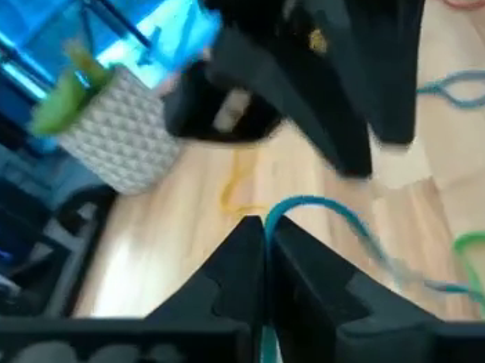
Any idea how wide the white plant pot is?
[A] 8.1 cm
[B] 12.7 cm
[B] 12.7 cm
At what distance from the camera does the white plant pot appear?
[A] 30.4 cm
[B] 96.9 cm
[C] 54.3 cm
[C] 54.3 cm
